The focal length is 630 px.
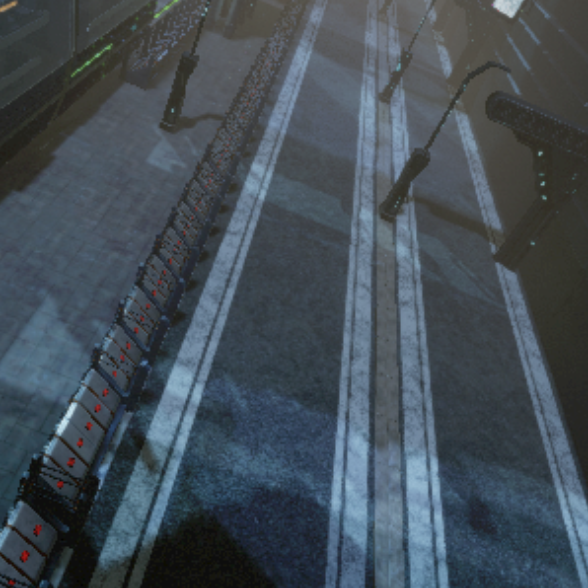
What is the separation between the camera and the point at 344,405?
1371 cm

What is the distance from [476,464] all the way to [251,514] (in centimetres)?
546

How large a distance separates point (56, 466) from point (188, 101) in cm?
1530

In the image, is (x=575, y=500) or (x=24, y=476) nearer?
(x=24, y=476)

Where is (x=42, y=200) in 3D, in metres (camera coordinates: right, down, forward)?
(-6.09, -2.28, 14.61)

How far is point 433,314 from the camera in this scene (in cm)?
1758

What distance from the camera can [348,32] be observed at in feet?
118

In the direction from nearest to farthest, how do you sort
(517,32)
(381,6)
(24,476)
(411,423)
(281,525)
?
1. (24,476)
2. (281,525)
3. (411,423)
4. (517,32)
5. (381,6)

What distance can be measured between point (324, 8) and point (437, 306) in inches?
1074

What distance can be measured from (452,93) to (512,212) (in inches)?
528

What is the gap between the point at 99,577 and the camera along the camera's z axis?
921cm

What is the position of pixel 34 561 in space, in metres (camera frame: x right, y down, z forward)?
(-3.53, 3.57, 8.59)

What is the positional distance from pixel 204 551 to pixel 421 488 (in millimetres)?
4751

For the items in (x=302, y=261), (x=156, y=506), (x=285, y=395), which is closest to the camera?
(x=156, y=506)

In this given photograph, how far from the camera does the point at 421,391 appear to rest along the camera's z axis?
49.3ft

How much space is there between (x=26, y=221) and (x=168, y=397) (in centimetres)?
549

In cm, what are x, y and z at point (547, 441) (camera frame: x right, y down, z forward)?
(579, 331, 1555)

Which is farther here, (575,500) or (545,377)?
(545,377)

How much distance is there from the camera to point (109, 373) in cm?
1108

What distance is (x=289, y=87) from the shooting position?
1026 inches

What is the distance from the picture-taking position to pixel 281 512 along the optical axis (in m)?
11.2

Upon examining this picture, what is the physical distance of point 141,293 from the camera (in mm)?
12688

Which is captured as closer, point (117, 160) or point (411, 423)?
point (411, 423)
